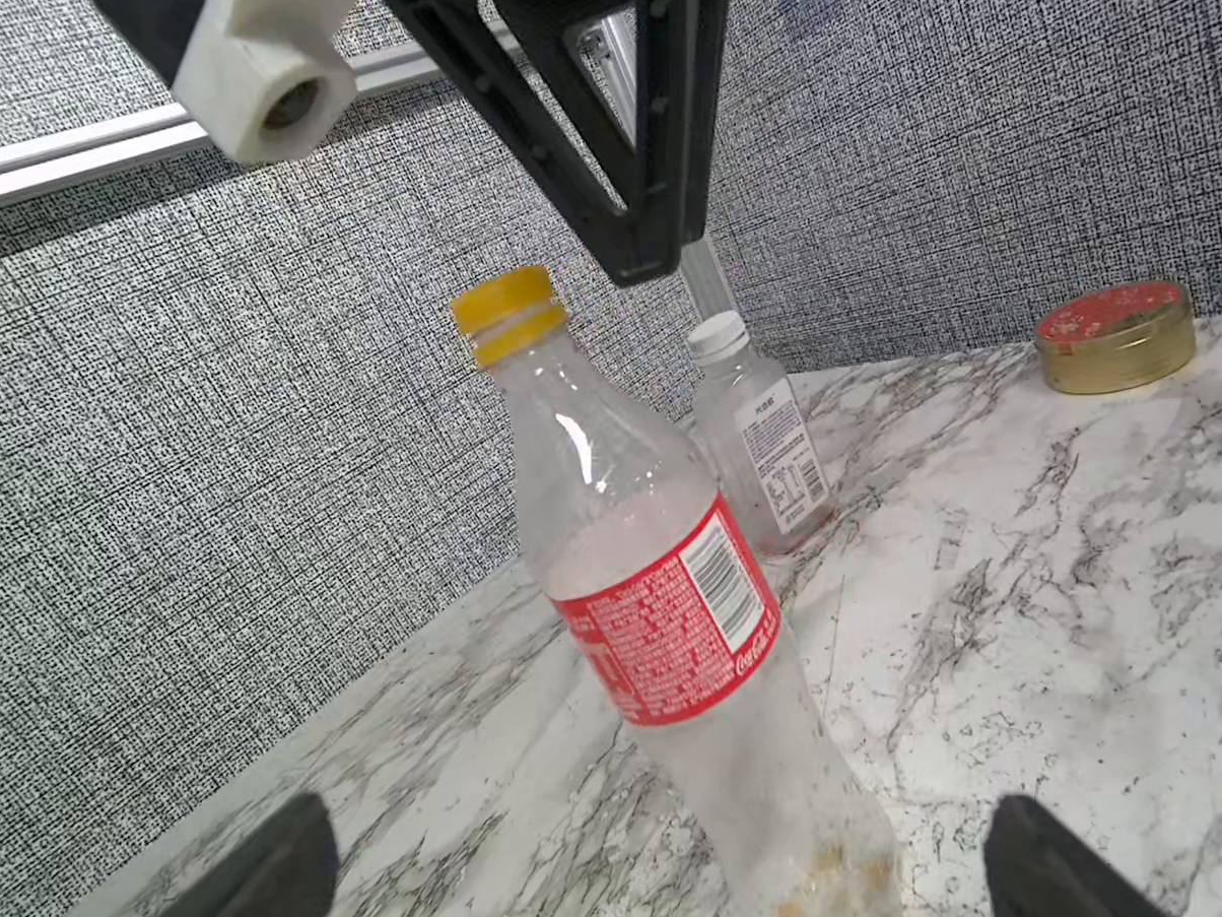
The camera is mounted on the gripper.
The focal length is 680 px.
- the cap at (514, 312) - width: 28mm
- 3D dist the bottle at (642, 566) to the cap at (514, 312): 74mm
